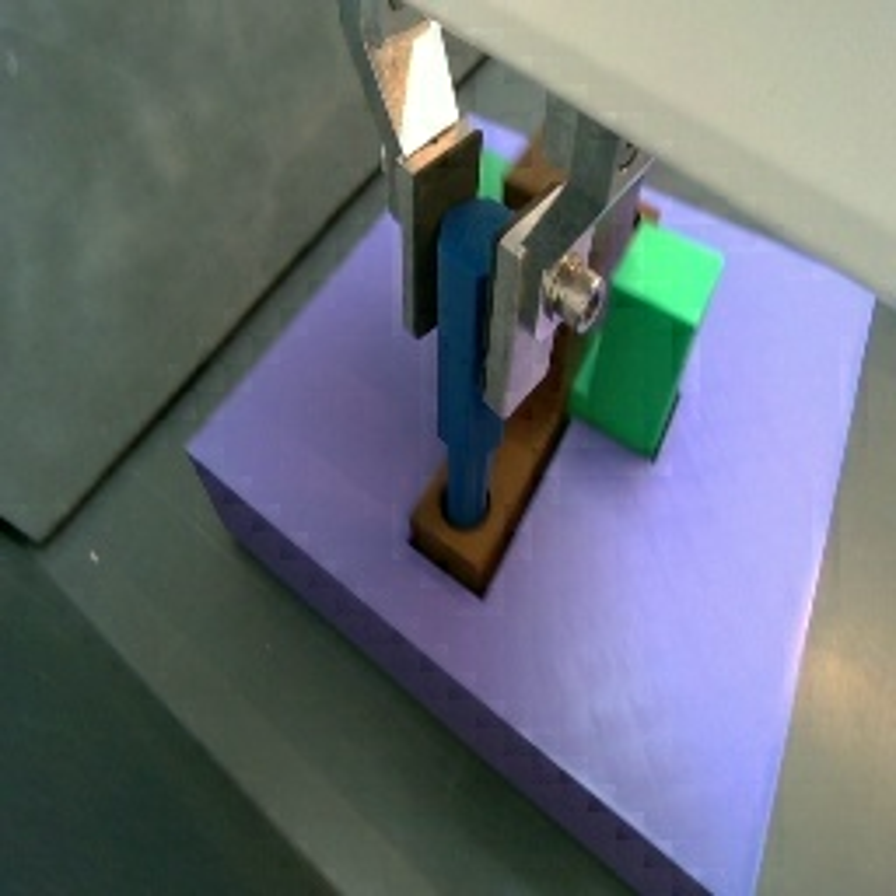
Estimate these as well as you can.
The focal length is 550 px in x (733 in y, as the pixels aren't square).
The answer for where the green block at <628, 379> is vertically in the image relative to the lavender slab at <631, 663> is up.
For it to be horizontally centred in the picture, the green block at <628, 379> would have to travel to the left.
